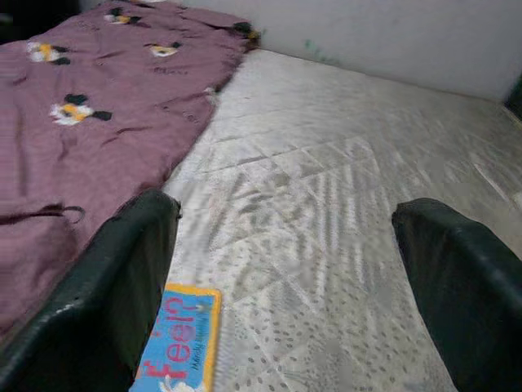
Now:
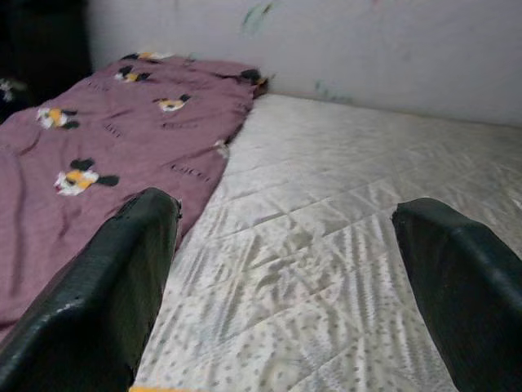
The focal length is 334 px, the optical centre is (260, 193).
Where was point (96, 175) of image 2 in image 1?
[90, 109]
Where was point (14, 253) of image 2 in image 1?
[17, 169]
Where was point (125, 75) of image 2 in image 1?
[115, 17]
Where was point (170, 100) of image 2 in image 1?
[161, 46]
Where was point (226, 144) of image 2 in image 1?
[215, 93]
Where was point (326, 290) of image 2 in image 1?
[298, 220]
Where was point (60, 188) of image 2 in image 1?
[56, 118]
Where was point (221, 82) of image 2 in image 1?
[213, 33]
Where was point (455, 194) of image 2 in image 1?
[423, 154]
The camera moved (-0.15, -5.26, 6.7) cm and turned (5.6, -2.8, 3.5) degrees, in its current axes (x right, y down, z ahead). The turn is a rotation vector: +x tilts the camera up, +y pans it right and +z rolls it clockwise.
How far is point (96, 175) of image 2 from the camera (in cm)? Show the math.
Match in image 1: (90, 109)
Lens distortion: small
Corrected for the turn = (90, 109) rotated by (-5.6, 2.8, -3.5) degrees = (109, 154)
Disparity in y = 154 - 175 = -21 px
Pixels from centre = 154 - 193 = -39 px
Depth = (focal length · move down - pixels from centre · move ahead) / disparity = (334 · (-5.26) - (-39) · 6.7) / (-21) = (-1756.84 - (-261.3)) / (-21) = -1495.54 / (-21) = 71.2 cm
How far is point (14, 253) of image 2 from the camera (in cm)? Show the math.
Match in image 1: (17, 169)
Lens distortion: small
Corrected for the turn = (17, 169) rotated by (-5.6, 2.8, -3.5) degrees = (41, 216)
Disparity in y = 216 - 253 = -37 px
Pixels from centre = 216 - 193 = 23 px
Depth = (focal length · move down - pixels from centre · move ahead) / disparity = (334 · (-5.26) - 23 · 6.7) / (-37) = (-1756.84 - 154.1) / (-37) = -1910.94 / (-37) = 51.6 cm
